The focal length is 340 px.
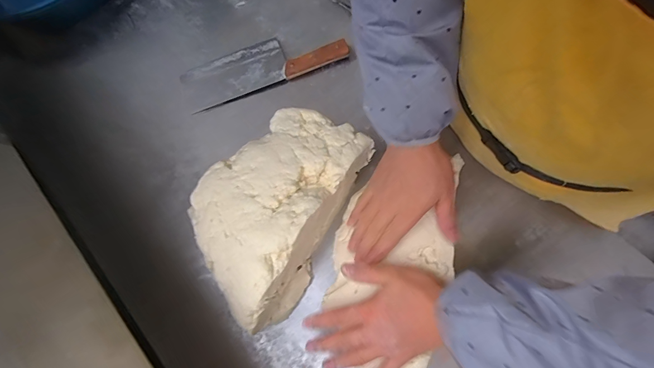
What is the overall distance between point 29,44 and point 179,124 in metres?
0.356

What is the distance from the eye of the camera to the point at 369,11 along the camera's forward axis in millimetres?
351

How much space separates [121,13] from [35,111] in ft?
0.798

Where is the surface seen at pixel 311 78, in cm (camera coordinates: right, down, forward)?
(-2.8, -18.7, 61.4)

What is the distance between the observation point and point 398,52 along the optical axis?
35.6cm

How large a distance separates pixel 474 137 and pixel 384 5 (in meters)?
0.207

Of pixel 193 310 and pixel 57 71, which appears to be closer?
pixel 193 310

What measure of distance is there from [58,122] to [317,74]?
0.451 metres

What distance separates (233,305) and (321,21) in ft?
1.699

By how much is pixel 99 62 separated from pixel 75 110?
0.107 meters

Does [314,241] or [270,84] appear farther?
[270,84]

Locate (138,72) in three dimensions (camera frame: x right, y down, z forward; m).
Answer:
(-0.349, -0.206, 0.635)

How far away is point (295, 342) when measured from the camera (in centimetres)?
47.6

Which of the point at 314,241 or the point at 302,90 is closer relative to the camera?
the point at 314,241

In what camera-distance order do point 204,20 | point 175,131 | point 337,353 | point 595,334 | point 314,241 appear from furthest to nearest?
point 204,20 > point 175,131 > point 314,241 > point 337,353 > point 595,334

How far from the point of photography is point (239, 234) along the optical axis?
0.427 metres

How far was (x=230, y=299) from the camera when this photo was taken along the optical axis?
433mm

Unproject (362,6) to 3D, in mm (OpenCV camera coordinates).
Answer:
(37, -181, 352)

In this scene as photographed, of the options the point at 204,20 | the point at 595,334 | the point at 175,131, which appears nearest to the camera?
the point at 595,334

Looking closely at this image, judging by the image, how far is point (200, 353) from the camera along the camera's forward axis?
0.510 metres

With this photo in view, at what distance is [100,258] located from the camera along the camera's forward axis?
19.11 inches

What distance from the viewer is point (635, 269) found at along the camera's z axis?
1.521 feet

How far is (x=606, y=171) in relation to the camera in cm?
28.0
